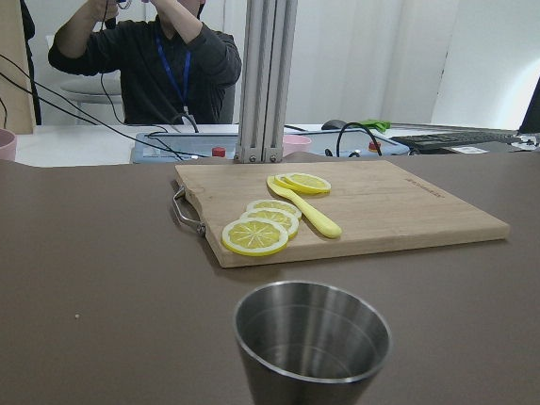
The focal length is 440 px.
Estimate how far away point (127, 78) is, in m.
1.331
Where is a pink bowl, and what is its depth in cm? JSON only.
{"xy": [8, 140], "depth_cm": 72.3}
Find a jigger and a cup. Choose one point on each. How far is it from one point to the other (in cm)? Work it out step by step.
Jigger: pixel (316, 344), depth: about 14.9 cm
Cup: pixel (295, 143), depth: about 88.8 cm
Difference in the image plane: about 21.9 cm
Depth difference = 88.8 - 14.9 = 73.9 cm
Distance = sqrt(difference in the image plane^2 + depth difference^2) = sqrt(21.9^2 + 73.9^2) = 77.1 cm
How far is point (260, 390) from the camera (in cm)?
12.7
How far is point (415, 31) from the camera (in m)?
2.352
